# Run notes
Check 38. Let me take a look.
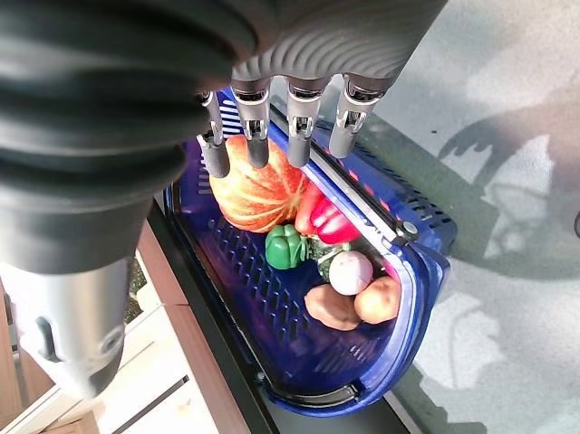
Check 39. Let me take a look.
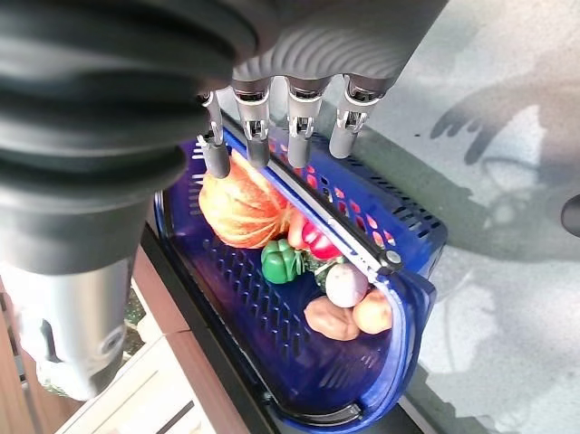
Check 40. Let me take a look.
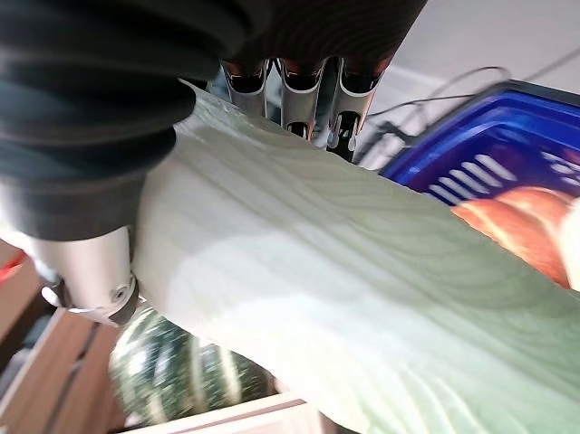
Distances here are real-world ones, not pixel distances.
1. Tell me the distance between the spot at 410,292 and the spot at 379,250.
Roughly 1.3 centimeters in a straight line.
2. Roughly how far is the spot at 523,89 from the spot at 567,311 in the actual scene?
Estimated: 30.2 centimeters.
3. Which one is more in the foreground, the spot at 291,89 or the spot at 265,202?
The spot at 265,202 is closer.
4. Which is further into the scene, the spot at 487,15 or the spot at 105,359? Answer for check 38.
The spot at 487,15 is farther.
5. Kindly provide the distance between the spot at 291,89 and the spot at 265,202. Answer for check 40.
Around 5.6 centimeters.
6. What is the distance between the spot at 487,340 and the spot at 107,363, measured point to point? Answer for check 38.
Best guess: 65.6 centimeters.
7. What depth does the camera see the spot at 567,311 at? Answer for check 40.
It's roughly 7.5 centimeters from the lens.
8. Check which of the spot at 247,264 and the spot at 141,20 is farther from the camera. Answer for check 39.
The spot at 247,264 is the farther one.
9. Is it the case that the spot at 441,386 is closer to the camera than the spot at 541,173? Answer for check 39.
no
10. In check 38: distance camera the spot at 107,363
It's 6.7 centimeters away.
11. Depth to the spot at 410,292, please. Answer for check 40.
Approximately 7.1 centimeters.
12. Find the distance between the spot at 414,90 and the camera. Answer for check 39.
Its depth is about 51.6 centimeters.
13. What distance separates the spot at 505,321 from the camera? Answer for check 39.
The camera is 51.2 centimeters from the spot at 505,321.
